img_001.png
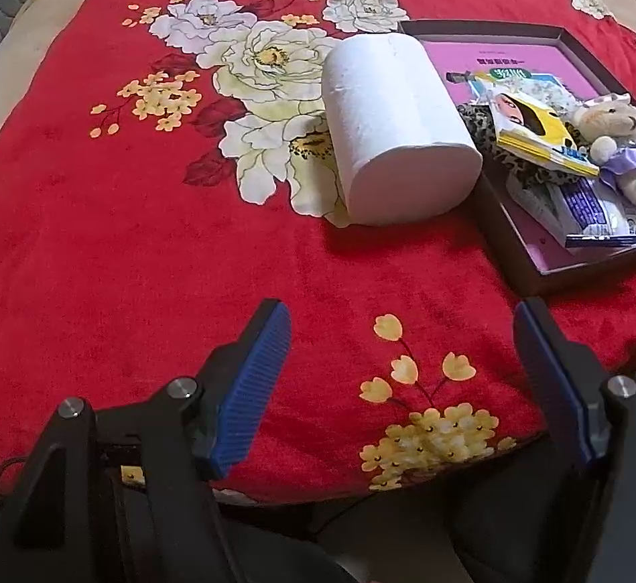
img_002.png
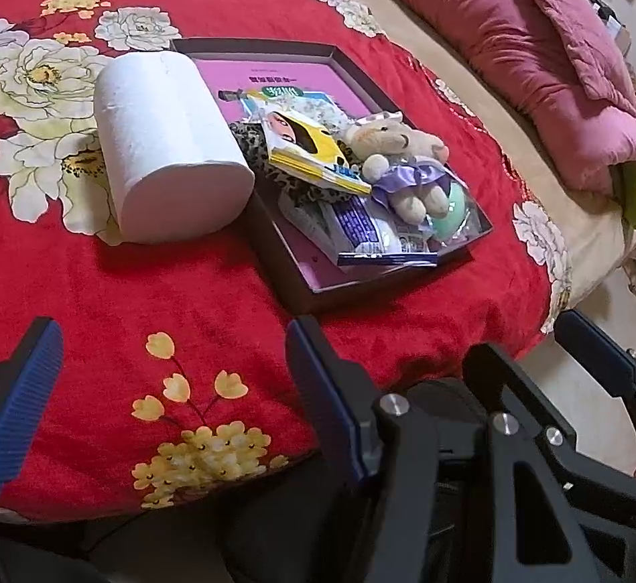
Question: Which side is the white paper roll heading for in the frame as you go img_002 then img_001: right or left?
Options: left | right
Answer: right

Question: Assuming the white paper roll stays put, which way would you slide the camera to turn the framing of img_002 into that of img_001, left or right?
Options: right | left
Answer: left

